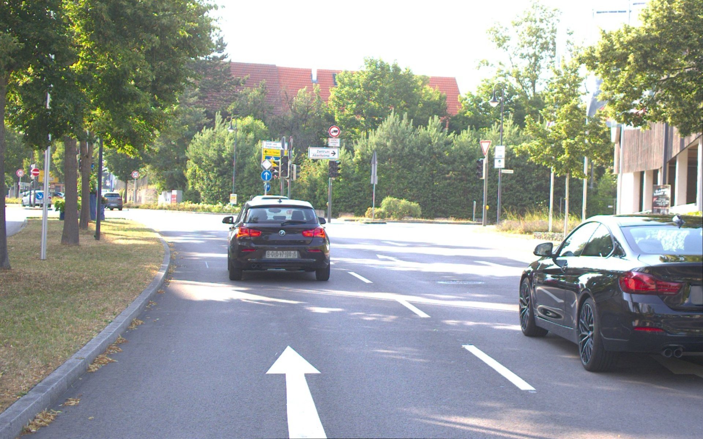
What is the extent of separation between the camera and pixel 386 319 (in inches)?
615

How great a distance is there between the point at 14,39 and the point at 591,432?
12554 millimetres

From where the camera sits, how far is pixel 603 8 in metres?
42.5

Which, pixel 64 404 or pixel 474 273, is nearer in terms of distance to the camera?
pixel 64 404

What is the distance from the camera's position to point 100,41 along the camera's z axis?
18352 mm

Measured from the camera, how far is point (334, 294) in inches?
764

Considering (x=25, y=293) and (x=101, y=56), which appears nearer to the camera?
(x=25, y=293)

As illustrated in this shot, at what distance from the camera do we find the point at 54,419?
835 centimetres

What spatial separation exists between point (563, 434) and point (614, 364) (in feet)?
7.48

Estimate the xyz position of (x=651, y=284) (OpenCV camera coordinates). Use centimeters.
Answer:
(241, 55, 1002)

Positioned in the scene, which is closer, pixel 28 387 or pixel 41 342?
pixel 28 387

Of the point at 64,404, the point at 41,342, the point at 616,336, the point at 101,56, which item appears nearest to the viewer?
the point at 64,404

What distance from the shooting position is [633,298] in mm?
9987

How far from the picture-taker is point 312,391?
987 cm

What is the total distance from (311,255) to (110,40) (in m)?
5.01

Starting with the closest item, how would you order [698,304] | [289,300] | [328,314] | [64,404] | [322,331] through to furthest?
[64,404] < [698,304] < [322,331] < [328,314] < [289,300]

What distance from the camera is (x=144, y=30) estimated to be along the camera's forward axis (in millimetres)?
18524

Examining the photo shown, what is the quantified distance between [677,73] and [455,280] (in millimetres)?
5643

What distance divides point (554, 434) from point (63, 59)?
46.7ft

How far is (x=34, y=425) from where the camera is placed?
8.03 meters

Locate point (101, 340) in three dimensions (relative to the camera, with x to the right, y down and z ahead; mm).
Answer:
(-2381, 1196, 12091)

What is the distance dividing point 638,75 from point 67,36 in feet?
40.3

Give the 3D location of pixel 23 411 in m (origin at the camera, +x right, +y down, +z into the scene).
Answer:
(-2.09, 1.26, 8.08)
